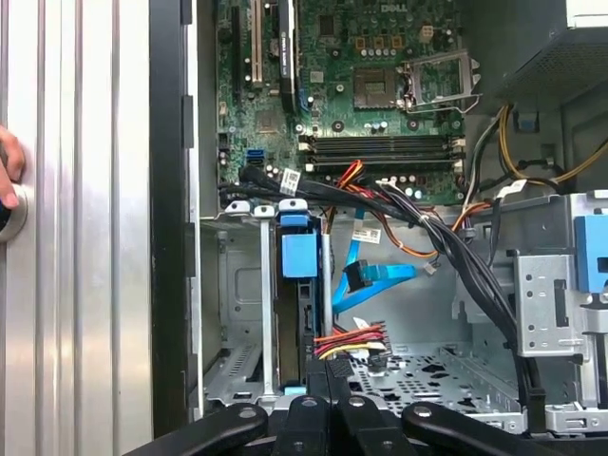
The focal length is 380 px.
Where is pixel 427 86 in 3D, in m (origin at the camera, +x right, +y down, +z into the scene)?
(0.124, -0.144, 0.372)

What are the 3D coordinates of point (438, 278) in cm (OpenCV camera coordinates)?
(14.0, 4.8, 38.5)

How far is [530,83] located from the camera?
31.4cm

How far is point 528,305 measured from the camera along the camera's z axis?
0.225m

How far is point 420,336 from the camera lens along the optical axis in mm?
383

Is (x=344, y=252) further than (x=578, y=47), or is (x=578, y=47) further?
(x=344, y=252)

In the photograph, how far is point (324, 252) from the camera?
241 millimetres

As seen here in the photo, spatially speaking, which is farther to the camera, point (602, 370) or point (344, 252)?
point (344, 252)

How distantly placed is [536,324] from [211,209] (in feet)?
0.867

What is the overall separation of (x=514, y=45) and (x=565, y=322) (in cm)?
21.3

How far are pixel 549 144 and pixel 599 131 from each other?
0.047m

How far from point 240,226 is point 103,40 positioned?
0.261 metres

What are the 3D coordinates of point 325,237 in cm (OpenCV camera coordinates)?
(1.5, 0.3, 24.1)

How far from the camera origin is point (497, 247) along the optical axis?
311 mm

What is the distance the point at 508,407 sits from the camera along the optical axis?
0.242 m

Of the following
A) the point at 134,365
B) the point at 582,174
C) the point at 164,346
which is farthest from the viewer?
the point at 134,365

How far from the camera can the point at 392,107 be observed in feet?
1.230

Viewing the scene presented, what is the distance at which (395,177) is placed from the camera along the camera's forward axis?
14.21 inches

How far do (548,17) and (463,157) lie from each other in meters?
0.126

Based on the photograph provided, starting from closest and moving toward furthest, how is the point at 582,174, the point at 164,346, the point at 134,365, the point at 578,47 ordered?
the point at 164,346 < the point at 578,47 < the point at 582,174 < the point at 134,365

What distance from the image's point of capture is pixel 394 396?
28.1cm

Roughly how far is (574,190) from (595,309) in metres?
0.186
